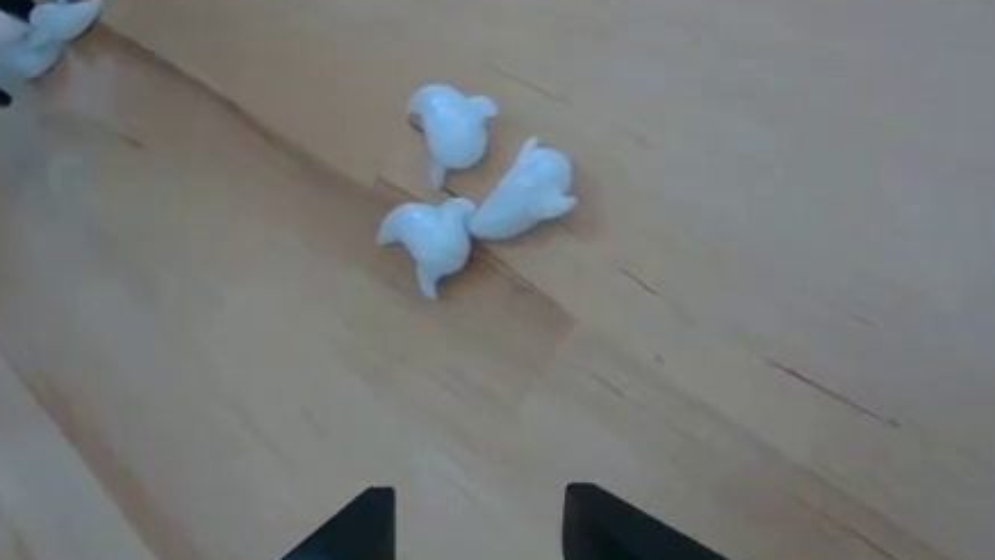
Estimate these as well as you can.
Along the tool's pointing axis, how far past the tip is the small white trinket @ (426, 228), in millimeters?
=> 89 millimeters
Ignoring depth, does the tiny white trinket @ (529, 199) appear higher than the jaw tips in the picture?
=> yes
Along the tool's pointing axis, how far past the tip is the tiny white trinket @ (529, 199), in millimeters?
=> 76 millimeters
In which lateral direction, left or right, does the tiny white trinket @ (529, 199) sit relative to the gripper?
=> right
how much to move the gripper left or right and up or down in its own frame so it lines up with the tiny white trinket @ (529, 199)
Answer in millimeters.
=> 15 millimeters right, 36 millimeters up
